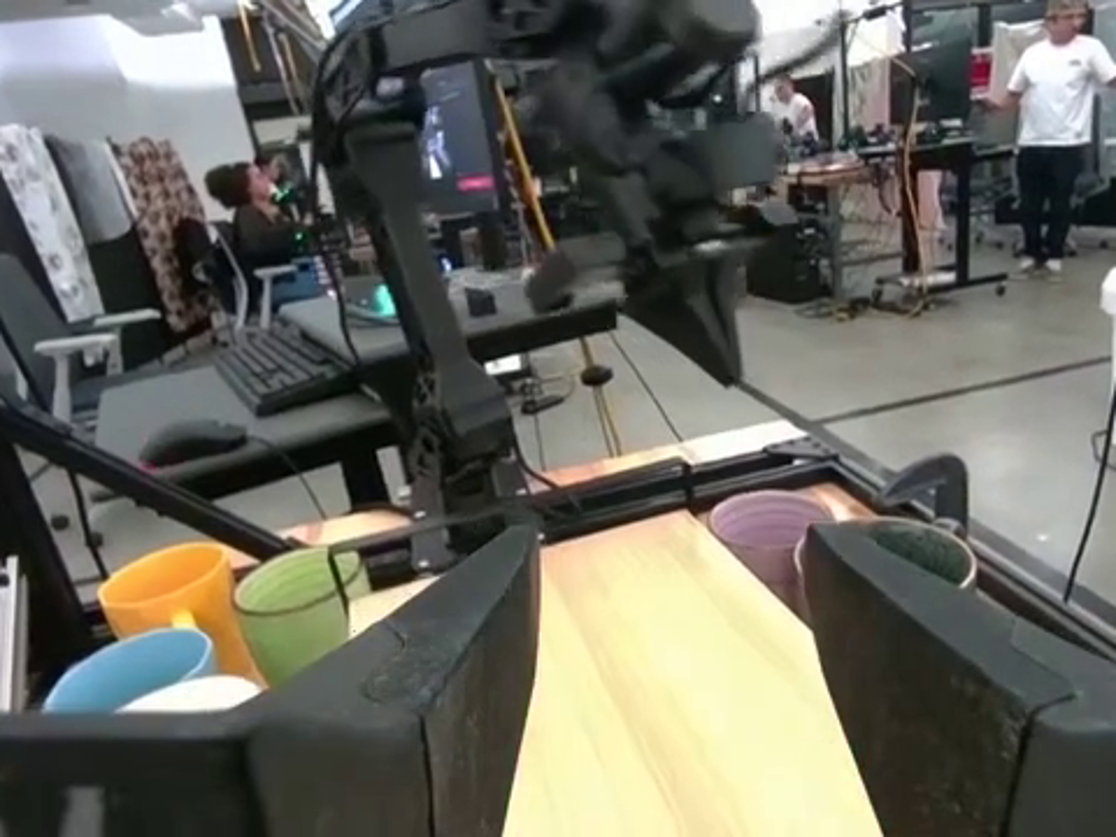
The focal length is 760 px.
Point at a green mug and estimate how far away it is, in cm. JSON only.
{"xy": [273, 605], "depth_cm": 52.8}
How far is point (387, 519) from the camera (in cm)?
82.8
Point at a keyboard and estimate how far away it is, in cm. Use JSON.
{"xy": [282, 375], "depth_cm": 112.2}
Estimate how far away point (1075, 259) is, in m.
5.152
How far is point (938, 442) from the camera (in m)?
2.828
